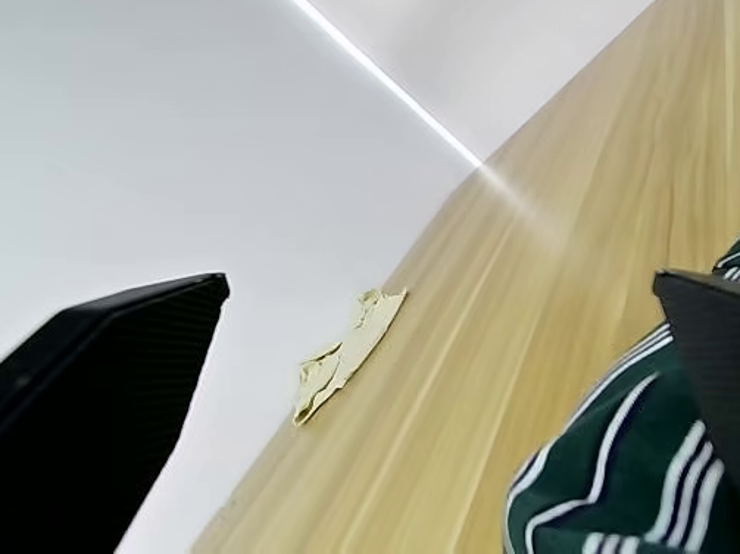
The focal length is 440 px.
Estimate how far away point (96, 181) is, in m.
0.639
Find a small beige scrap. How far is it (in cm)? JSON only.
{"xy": [325, 373], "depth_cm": 65.4}
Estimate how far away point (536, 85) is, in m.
0.849
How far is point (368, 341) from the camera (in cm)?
62.2
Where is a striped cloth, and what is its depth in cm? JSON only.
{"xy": [630, 479], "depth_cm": 12.3}
